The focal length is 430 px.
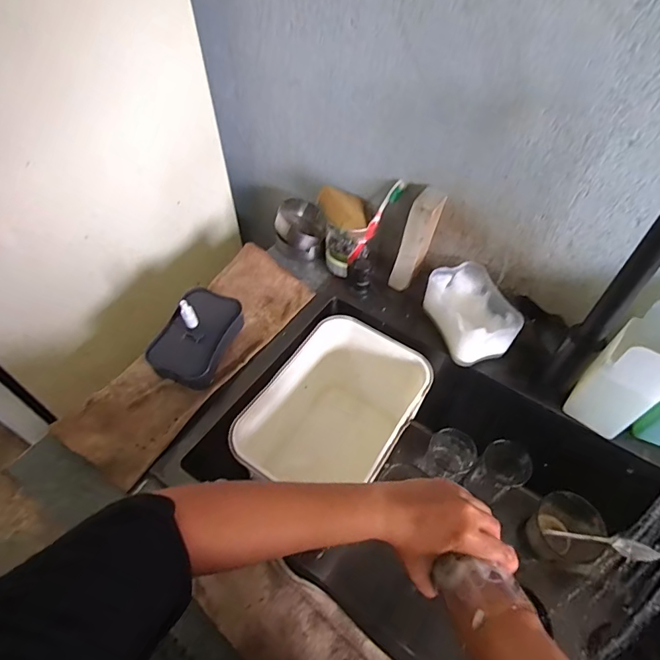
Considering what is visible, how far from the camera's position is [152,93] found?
654 mm

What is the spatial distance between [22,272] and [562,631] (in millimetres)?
942

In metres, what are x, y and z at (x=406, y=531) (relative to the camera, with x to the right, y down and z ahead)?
(0.069, 0.181, 0.388)

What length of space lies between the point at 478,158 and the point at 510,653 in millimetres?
526

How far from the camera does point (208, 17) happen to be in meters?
0.67

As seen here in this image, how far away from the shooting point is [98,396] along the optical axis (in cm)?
58.6

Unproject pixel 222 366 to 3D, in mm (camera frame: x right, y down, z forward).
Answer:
(-156, 53, 629)

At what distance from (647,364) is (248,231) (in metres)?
0.74

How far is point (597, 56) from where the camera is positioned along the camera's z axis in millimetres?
429

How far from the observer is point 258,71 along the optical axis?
2.242 feet

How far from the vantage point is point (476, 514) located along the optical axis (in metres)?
0.39

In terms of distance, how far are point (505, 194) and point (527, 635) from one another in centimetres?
48.6

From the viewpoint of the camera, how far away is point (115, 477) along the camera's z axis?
51.9 cm

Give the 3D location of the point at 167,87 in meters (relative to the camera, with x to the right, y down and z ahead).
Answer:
(-0.251, -0.376, 0.669)

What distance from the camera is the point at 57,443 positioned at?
538 mm

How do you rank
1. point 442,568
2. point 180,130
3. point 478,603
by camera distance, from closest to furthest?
point 478,603
point 442,568
point 180,130

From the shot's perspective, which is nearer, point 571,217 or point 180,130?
point 571,217

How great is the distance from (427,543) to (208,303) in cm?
42.4

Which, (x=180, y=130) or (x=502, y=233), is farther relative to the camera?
(x=180, y=130)

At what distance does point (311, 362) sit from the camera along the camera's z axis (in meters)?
0.70

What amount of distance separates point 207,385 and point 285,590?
273 mm

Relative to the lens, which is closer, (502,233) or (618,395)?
(618,395)

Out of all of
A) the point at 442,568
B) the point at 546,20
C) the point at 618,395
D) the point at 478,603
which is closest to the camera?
the point at 478,603
